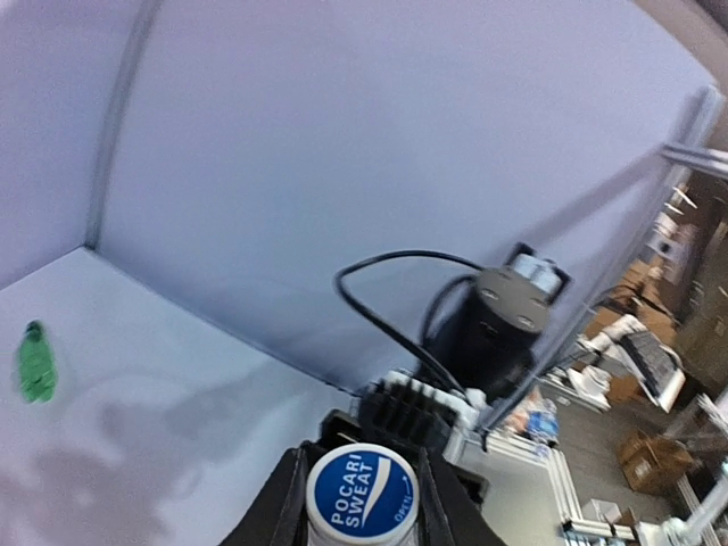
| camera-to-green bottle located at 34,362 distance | 407 millimeters |
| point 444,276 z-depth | 703 millimeters |
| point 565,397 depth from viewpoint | 1168 millimeters |
